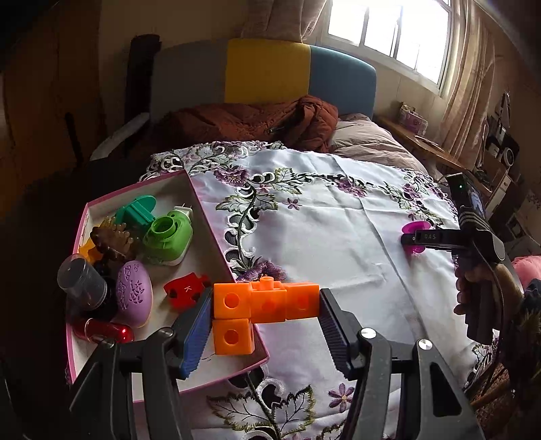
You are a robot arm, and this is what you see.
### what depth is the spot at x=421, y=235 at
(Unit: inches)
About 8.9 inches.

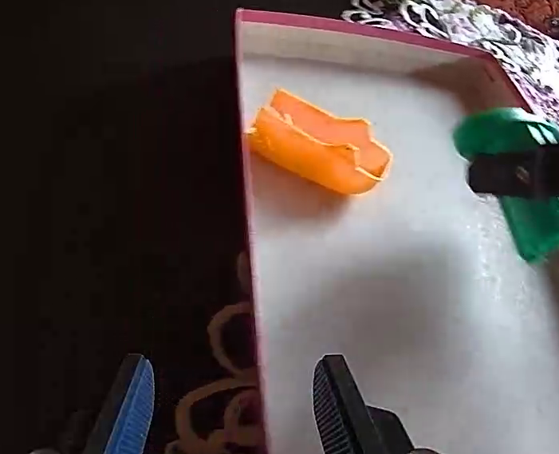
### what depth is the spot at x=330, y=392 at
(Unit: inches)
About 3.9 inches.

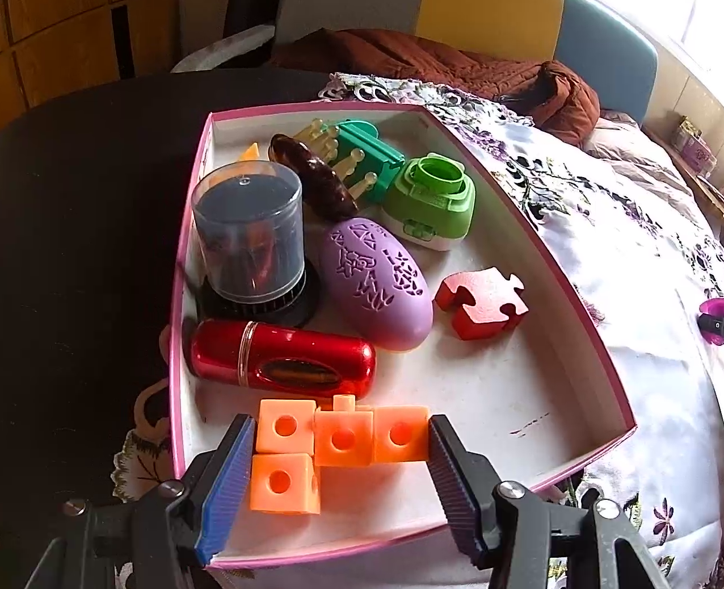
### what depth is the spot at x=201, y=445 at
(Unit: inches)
About 4.5 inches.

